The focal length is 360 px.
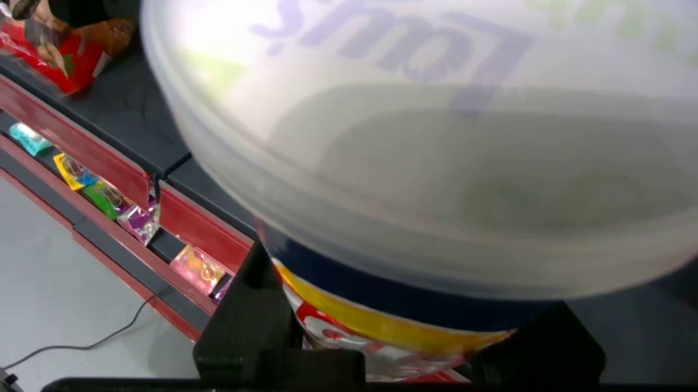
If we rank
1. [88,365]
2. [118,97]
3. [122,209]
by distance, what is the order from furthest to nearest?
[88,365] > [122,209] > [118,97]

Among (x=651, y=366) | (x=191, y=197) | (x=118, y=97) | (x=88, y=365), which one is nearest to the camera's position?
(x=651, y=366)

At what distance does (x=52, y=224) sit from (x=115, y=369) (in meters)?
0.580

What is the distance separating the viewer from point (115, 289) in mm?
1148

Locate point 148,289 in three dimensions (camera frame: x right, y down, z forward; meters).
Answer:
(-0.601, 0.271, 1.072)

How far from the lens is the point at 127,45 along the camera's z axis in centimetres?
42.7

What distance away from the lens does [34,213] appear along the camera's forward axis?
4.179 ft

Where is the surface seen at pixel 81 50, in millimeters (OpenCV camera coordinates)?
(-289, -160, 384)

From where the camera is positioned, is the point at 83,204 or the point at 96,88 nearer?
the point at 96,88

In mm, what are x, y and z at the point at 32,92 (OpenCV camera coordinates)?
(-350, -118, 394)

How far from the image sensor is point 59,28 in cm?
36.9

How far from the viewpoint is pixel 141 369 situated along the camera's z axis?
1.043 metres

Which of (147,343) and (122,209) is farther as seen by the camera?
(147,343)

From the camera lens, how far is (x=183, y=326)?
104.3 centimetres

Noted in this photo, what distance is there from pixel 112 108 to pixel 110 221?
49.8 centimetres

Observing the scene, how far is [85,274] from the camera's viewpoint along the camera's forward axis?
1.169 meters

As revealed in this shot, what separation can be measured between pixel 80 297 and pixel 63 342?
5.17 inches

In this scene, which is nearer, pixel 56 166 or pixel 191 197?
pixel 191 197

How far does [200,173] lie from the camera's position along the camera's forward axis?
320mm

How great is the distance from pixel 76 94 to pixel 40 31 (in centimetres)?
7.0

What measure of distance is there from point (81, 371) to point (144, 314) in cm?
22.0

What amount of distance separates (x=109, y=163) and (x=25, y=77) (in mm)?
170

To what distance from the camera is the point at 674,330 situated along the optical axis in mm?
254
